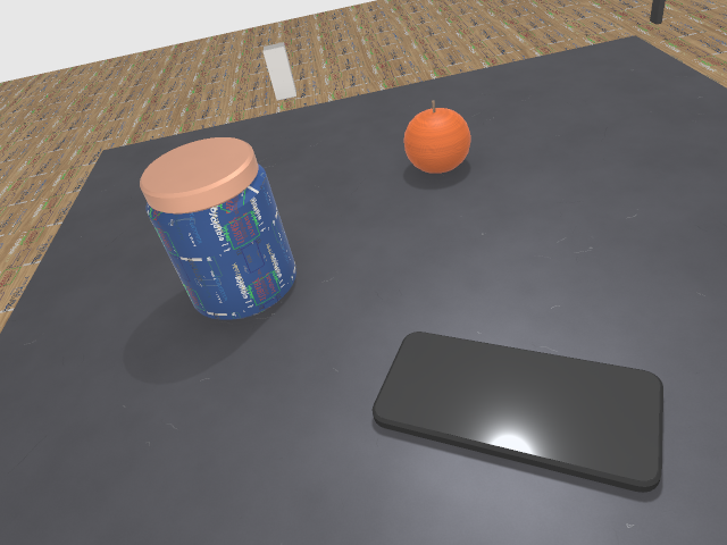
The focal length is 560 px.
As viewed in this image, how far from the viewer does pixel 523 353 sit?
324 millimetres

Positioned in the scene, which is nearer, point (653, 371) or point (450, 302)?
point (653, 371)

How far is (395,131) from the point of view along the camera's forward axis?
1.948 ft

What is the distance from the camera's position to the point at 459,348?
0.336 m

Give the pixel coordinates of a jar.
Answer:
[219,227]

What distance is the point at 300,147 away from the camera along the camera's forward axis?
60.4 cm

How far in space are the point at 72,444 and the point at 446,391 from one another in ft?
0.757

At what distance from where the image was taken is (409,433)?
0.993ft

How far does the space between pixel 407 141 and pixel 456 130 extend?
0.044 meters

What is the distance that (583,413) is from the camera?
288 millimetres

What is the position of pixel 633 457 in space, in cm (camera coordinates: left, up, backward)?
(-12.9, -8.8, -26.5)

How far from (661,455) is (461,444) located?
94 millimetres

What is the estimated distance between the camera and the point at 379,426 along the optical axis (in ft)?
1.020

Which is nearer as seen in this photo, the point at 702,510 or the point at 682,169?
the point at 702,510

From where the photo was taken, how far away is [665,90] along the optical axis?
56.0cm

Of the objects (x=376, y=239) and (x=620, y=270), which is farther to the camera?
(x=376, y=239)

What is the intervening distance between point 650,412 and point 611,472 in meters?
0.042

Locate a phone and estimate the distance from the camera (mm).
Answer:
[528, 408], 296 mm

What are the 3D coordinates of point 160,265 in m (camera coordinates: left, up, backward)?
(0.173, 0.006, -0.475)
